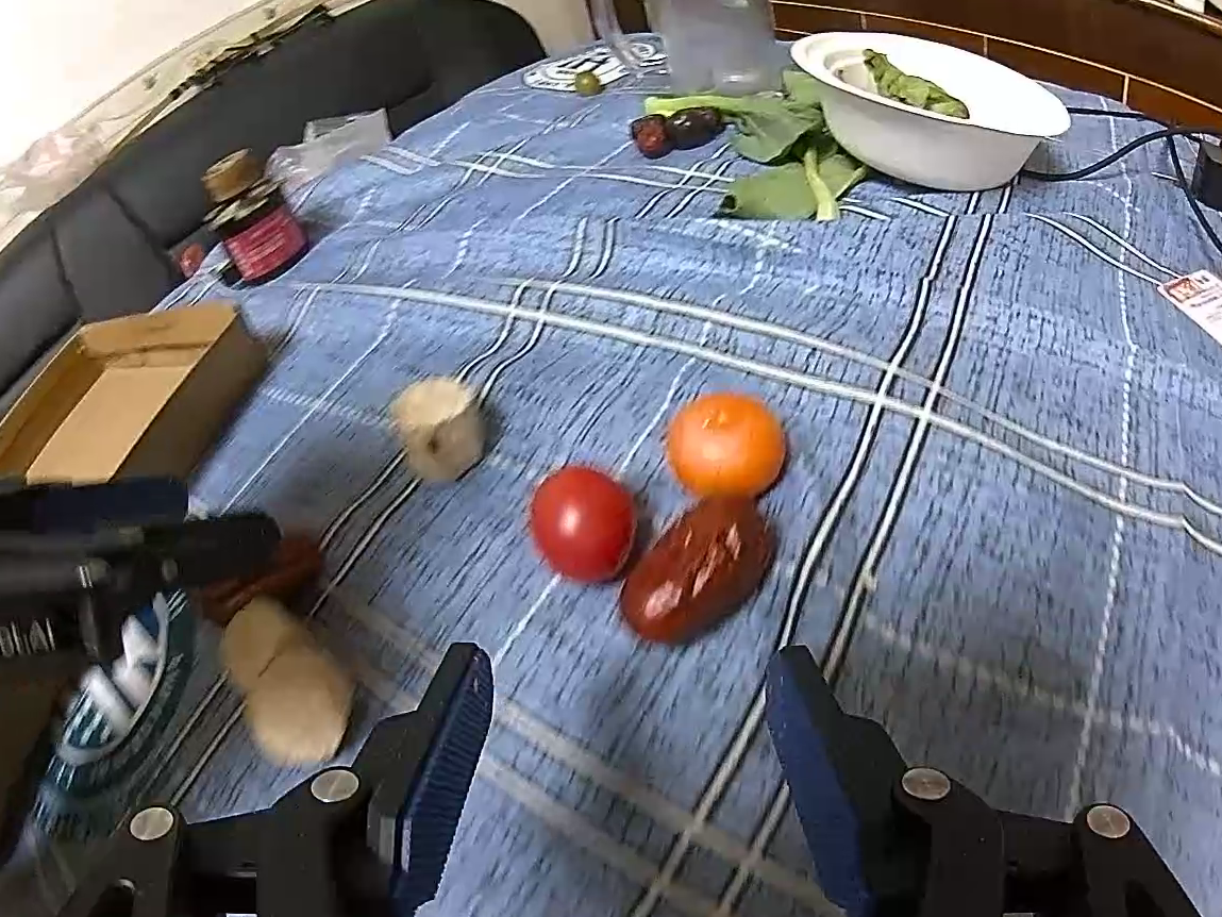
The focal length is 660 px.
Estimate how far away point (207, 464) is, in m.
0.27
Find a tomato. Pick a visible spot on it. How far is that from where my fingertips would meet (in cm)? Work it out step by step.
Where the fingertips would meet: at (631, 669), depth ≈ 12.9 cm
Tomato: at (582, 513), depth ≈ 17.4 cm
Ahead = object depth - fingertip depth = 17.4 - 12.9 = 4.5 cm
Right of the fingertips ≈ -1.3 cm
Down from the fingertips ≈ -3.0 cm
Distance = sqrt(ahead^2 + right^2 + down^2) = sqrt(4.5^2 + (-1.3)^2 + (-3.0)^2) = 5.6 cm
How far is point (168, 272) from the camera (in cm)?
91.8
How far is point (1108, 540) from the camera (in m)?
0.15
